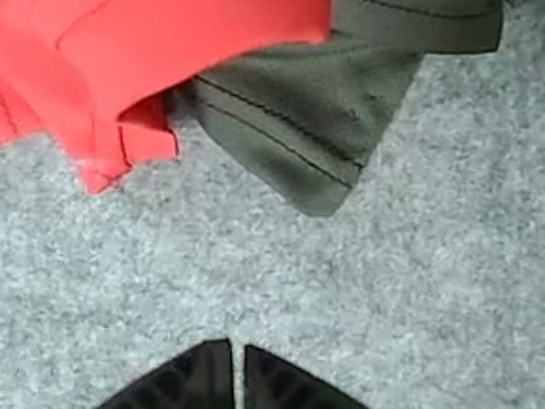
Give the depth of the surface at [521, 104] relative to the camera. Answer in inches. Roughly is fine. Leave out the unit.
8
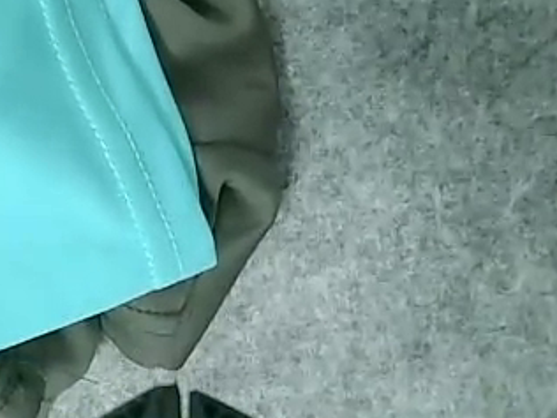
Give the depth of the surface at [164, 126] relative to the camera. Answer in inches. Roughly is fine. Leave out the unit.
8
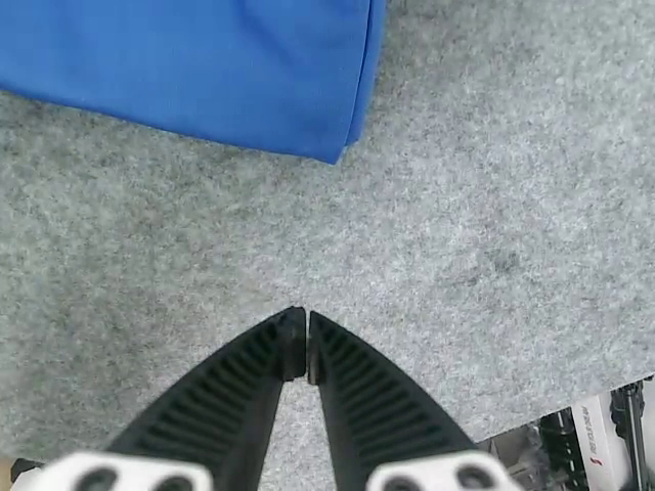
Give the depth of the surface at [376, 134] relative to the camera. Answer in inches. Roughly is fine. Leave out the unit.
8
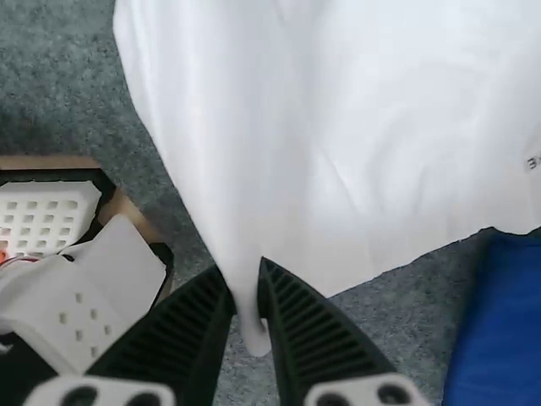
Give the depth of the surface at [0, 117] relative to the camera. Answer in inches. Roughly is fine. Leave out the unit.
8
